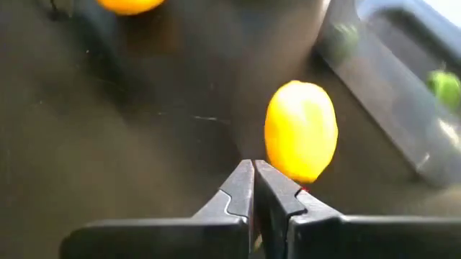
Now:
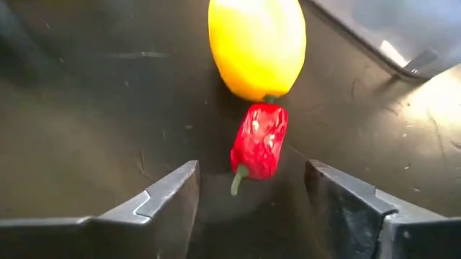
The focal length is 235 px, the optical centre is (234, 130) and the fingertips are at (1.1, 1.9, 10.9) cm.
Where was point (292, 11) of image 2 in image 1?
[328, 126]
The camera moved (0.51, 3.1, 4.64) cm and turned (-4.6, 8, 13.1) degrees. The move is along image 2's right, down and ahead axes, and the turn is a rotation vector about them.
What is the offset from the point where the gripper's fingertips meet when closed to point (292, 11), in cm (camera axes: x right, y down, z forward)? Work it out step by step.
In image 1: (328, 126)
Lens distortion: small
Without the rotation = (328, 126) rotated by (4.6, -8, -13.1) degrees = (287, 91)
Parallax in y = 91 - 11 = 80 px
Pixels from centre = 91 - 130 = -39 px
Depth = (focal length * move down - pixels from centre * move ahead) / parallax = (235 * 3.1 - (-39) * 4.64) / 80 = (728.5 - (-180.96)) / 80 = 909.46 / 80 = 11.4 cm
Right of the camera = (x - centre x) * depth / focal length = (292 - 234) * 11.4 / 235 = 2.8 cm
Down from the camera = (y - centre y) * depth / focal length = (11 - 130) * 11.4 / 235 = -5.8 cm
Offset = (right, down, depth) - fingertips = (2.8, -5.8, 11.4) - (1.1, 1.9, 10.9) = (1.7, -7.7, 0.5) cm
Between the fingers? no
